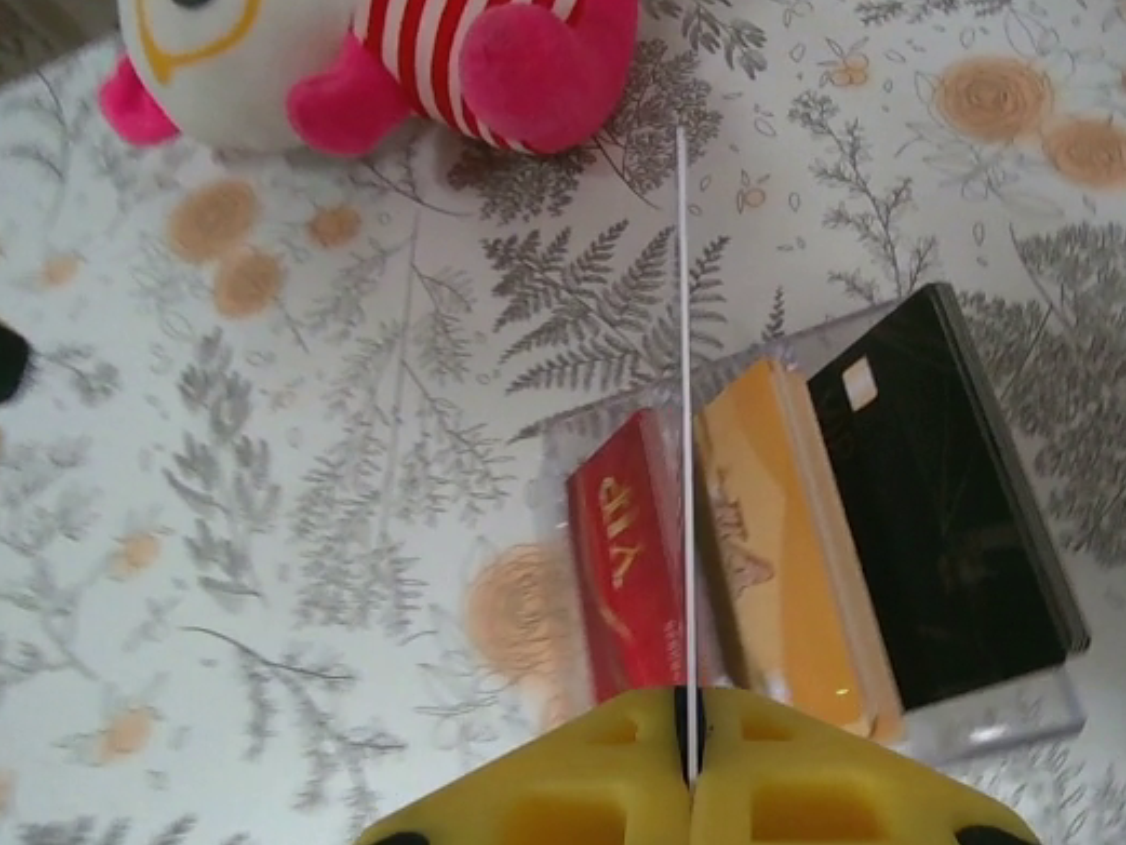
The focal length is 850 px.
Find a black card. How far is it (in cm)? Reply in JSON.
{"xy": [977, 612], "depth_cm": 17.3}
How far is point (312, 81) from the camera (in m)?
0.281
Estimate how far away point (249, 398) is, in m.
0.299
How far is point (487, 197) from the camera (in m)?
0.320
